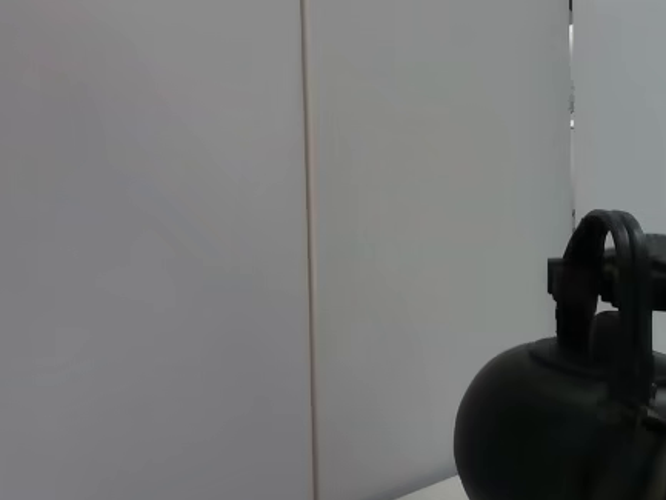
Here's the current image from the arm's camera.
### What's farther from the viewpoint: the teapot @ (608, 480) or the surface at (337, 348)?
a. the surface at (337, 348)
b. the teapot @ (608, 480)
a

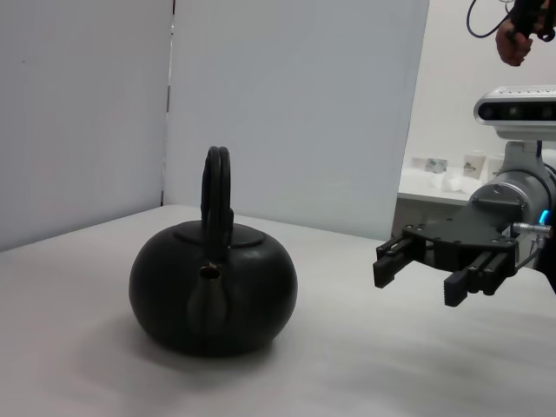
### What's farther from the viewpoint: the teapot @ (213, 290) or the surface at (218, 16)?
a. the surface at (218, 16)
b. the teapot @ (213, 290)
a

